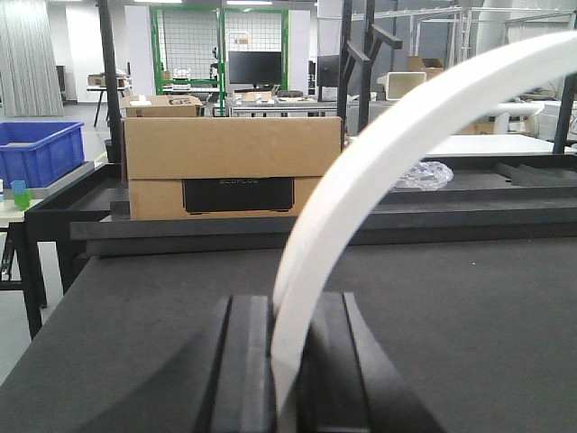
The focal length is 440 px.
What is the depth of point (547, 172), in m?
1.679
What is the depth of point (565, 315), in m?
0.711
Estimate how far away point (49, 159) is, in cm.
147.7
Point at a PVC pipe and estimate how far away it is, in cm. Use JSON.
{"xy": [387, 143], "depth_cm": 7.9}
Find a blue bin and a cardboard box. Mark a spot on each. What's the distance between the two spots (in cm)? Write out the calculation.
Blue bin: at (41, 149), depth ≈ 142.3 cm
Cardboard box: at (233, 168), depth ≈ 97.6 cm
Difference across the image ≈ 66.0 cm
Depth difference = 142.3 - 97.6 = 44.7 cm
Distance = sqrt(difference across the image^2 + depth difference^2) = sqrt(66.0^2 + 44.7^2) = 79.7 cm
